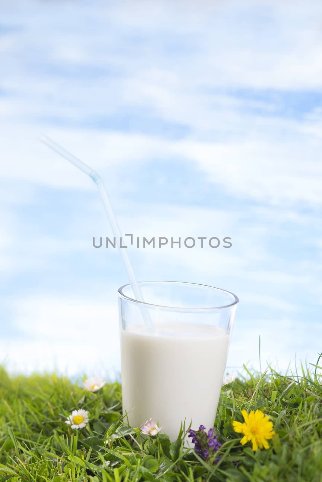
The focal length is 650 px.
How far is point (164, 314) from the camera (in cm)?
42.1
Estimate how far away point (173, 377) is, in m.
0.418
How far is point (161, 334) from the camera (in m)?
0.419
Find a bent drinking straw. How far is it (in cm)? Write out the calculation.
Position in the image: (108, 214)
Opposite edges: (46, 136), (152, 328)
Size in pixels = √((152 - 46)² + (328 - 136)²) = 219 px
Real size ≈ 15.4 cm
Depth = focal length · real size / size in pixels = 650 · 15.4 / 219 = 45.7 cm
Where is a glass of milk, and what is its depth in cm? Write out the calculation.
Position in the image: (174, 353)
Opposite edges: (170, 438), (182, 282)
Size in pixels = √((182 - 170)² + (438 - 282)²) = 156 px
Real size ≈ 10.2 cm
Depth = focal length · real size / size in pixels = 650 · 10.2 / 156 = 42.5 cm
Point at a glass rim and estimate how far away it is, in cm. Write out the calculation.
Position in the image: (174, 307)
Opposite edges: (117, 291), (238, 300)
Size in pixels = √((238 - 117)² + (300 - 291)²) = 121 px
Real size ≈ 8.1 cm
Depth = focal length · real size / size in pixels = 650 · 8.1 / 121 = 43.5 cm
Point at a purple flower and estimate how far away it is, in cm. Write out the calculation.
Position in the image: (205, 443)
Opposite edges: (198, 429), (216, 462)
Size in pixels = √((216 - 198)² + (462 - 429)²) = 38 px
Real size ≈ 2.2 cm
Depth = focal length · real size / size in pixels = 650 · 2.2 / 38 = 37.6 cm
